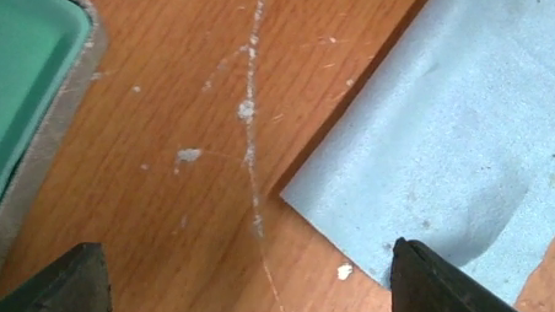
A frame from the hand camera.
### Compute the distance along the gripper's forward axis from the finger tips to the light-blue cloth at (479,134). Answer in millimeters. Digits only.
55

### Lateral offset direction of the light-blue cloth at (479,134) relative to the TCP: left or right?
right

